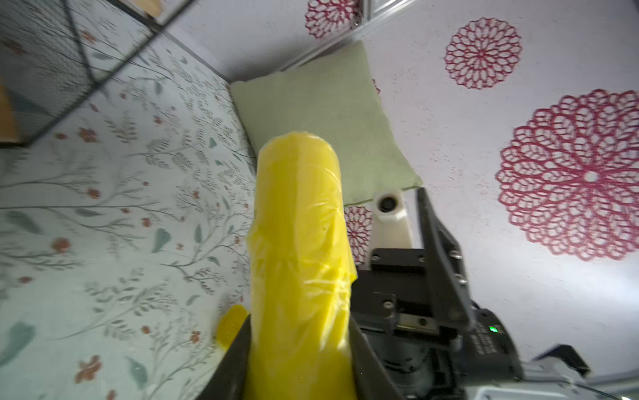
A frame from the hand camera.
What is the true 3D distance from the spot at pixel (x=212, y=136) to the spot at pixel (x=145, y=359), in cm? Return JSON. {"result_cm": 33.7}
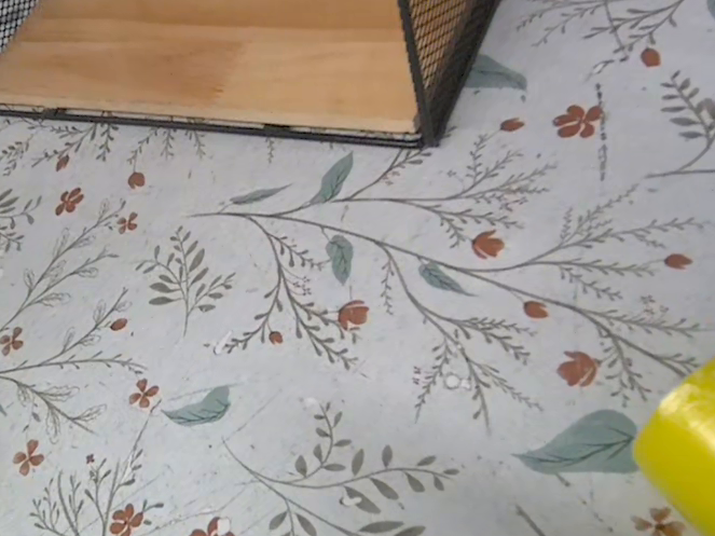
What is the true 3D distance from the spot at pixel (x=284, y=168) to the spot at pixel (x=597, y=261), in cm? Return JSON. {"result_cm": 13.6}
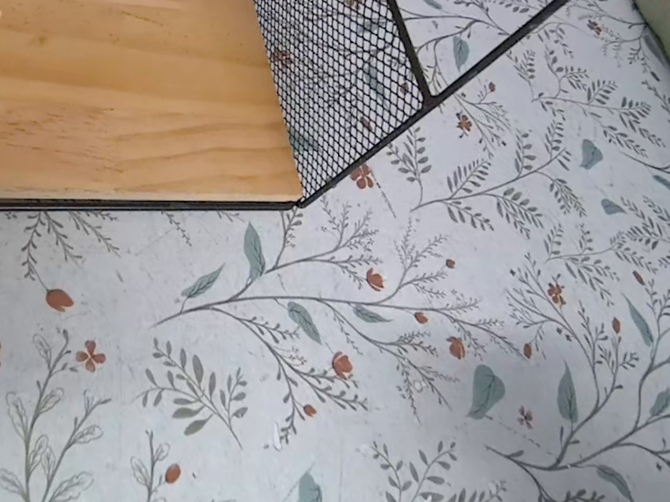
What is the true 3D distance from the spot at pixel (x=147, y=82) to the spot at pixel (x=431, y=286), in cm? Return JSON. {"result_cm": 18.5}
